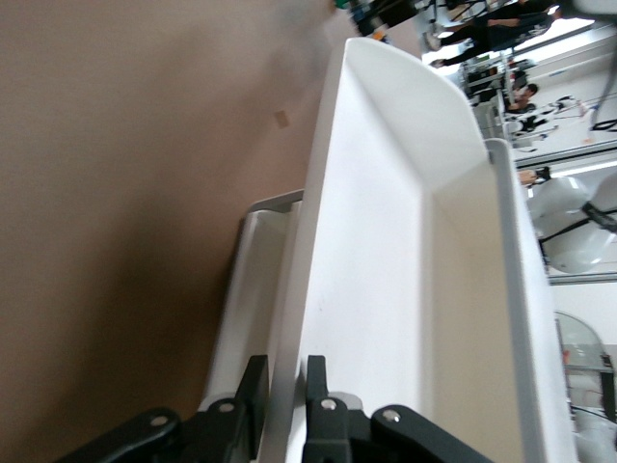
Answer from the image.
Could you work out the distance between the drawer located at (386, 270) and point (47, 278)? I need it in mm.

About 247 mm, straight-line.

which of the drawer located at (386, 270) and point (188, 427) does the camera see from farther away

Farther: the drawer located at (386, 270)

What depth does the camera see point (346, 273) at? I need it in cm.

23.9 cm.

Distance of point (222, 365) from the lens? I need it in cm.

About 36.5 cm.

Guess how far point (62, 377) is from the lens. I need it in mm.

267 mm from the camera.

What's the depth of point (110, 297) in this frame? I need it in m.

Its depth is about 0.305 m.

